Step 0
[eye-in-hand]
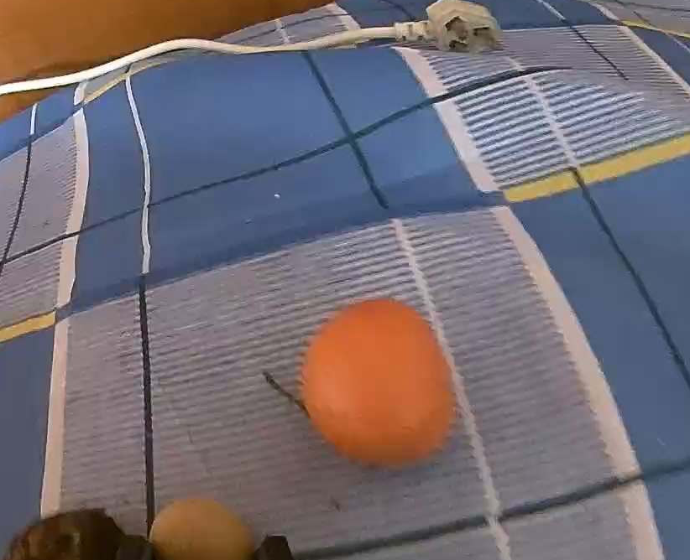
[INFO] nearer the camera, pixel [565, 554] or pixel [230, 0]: pixel [565, 554]
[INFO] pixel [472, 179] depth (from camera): 19.3 cm
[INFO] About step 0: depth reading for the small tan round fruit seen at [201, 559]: 9.9 cm
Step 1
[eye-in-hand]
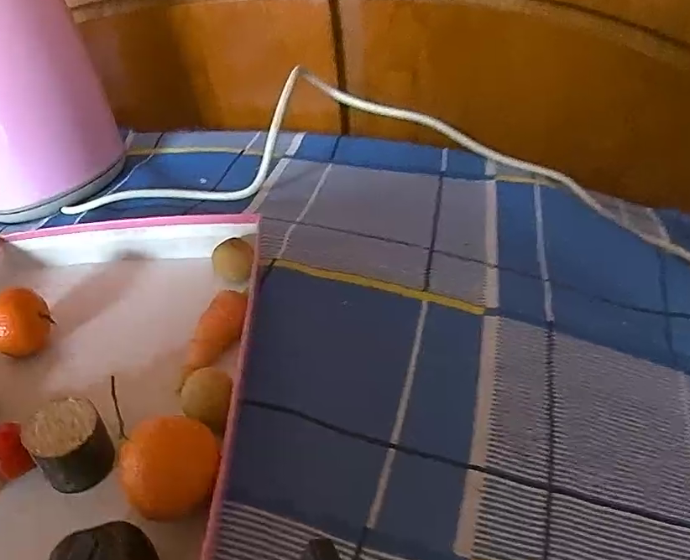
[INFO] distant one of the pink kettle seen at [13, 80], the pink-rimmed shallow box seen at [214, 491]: the pink kettle
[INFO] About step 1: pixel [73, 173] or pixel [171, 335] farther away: pixel [73, 173]
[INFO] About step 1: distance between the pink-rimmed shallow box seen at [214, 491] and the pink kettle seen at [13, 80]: 35.0 cm
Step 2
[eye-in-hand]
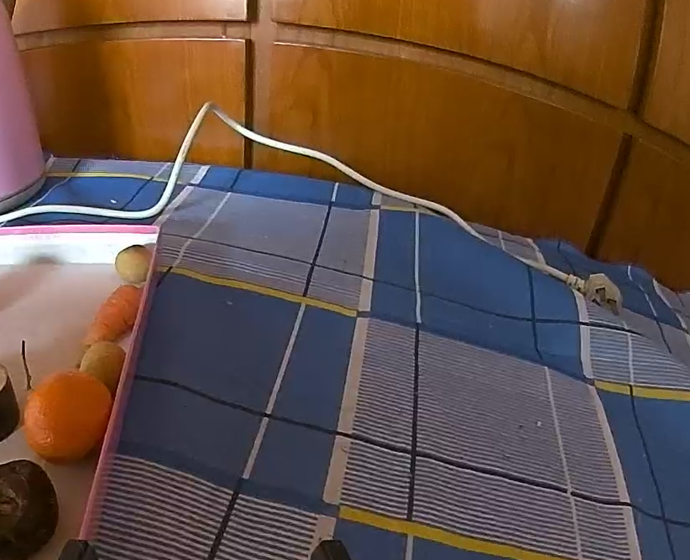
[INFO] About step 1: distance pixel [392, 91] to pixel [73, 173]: 29.1 cm
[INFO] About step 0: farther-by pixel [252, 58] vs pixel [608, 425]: 10.5 cm
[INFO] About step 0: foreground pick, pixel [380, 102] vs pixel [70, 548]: pixel [70, 548]
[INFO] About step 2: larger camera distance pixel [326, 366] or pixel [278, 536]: pixel [326, 366]
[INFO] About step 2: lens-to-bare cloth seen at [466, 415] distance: 28.0 cm
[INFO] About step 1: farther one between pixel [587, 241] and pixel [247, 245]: pixel [587, 241]
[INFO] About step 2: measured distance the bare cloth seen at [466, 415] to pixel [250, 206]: 26.7 cm
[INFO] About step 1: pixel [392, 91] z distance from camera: 46.7 cm
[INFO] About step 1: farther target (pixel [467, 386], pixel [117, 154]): pixel [117, 154]
